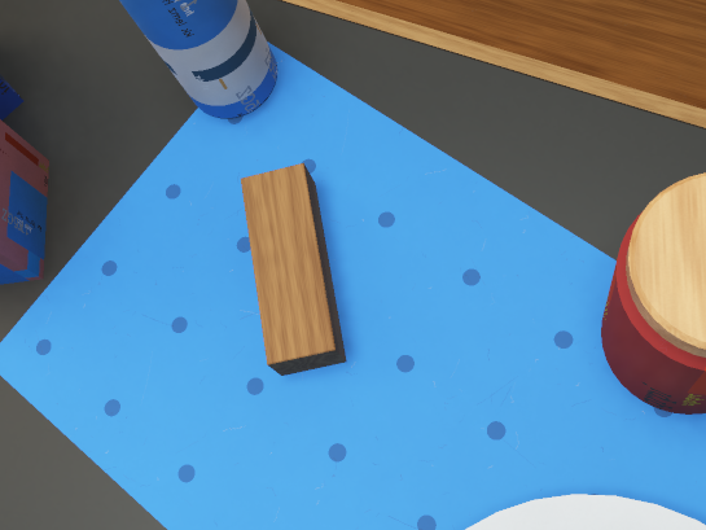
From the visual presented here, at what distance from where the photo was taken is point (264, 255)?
462mm

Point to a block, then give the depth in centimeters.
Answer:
[292,271], 45.6 centimeters

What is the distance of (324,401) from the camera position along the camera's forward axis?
461 mm

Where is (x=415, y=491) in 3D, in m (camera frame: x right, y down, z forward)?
(0.030, 0.108, 0.439)

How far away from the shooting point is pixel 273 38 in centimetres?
53.6

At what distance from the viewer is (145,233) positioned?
1.674 feet

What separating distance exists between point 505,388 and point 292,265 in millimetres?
121

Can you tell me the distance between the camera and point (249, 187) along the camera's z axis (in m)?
0.48

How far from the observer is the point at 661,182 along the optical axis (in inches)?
18.30

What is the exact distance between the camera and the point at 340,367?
0.47m

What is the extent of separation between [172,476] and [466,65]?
26.9cm

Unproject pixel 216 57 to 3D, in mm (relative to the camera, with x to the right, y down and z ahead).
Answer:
(-68, -104, 462)

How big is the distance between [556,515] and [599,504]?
0.063 feet

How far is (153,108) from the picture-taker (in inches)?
21.13
